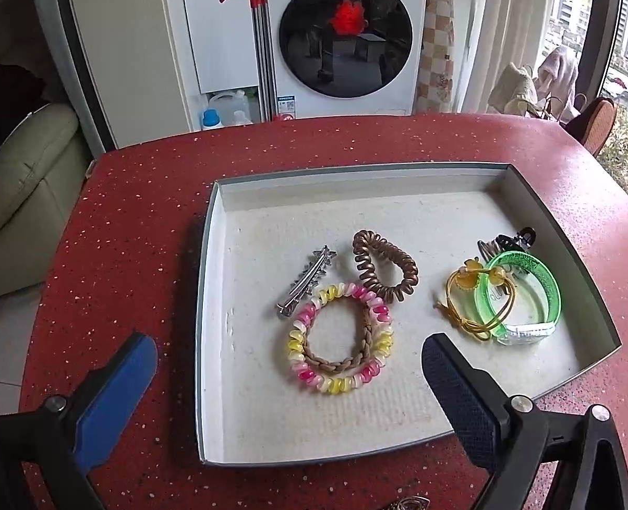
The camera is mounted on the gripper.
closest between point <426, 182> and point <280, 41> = point <426, 182>
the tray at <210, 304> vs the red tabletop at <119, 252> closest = tray
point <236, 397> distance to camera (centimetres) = 17.6
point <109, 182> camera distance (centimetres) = 31.4
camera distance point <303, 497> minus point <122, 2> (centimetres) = -36.1
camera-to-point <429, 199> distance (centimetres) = 28.6
